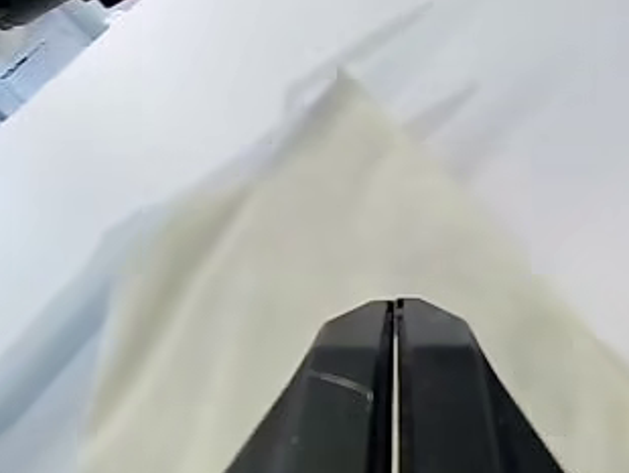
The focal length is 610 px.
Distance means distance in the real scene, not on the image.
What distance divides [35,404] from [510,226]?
221mm

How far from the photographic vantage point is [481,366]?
0.072 meters

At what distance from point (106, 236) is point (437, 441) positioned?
324mm

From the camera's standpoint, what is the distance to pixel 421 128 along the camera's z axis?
0.244 metres

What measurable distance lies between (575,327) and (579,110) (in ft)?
0.280

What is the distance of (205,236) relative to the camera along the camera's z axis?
282mm

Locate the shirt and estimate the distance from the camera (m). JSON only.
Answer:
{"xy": [260, 262], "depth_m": 0.244}

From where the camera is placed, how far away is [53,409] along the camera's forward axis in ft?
0.895

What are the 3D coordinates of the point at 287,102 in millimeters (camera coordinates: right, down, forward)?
(-13, -70, 336)

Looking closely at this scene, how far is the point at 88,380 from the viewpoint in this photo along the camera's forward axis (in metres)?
0.270

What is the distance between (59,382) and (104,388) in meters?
0.038

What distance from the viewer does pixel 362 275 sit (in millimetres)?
205

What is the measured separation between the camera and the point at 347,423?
0.065 m

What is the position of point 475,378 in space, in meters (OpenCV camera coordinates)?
(0.019, 0.017, 0.070)

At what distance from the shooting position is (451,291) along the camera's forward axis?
0.582ft
